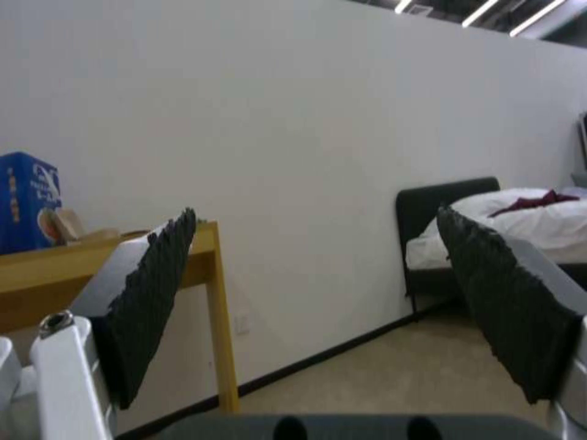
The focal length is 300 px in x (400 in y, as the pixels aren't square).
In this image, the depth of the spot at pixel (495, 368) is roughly 1.40m.
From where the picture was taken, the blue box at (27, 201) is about 1.15m away.
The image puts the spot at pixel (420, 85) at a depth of 2.68m.
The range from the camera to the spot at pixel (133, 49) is 1.73m.
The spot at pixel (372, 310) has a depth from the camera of 2.17m.
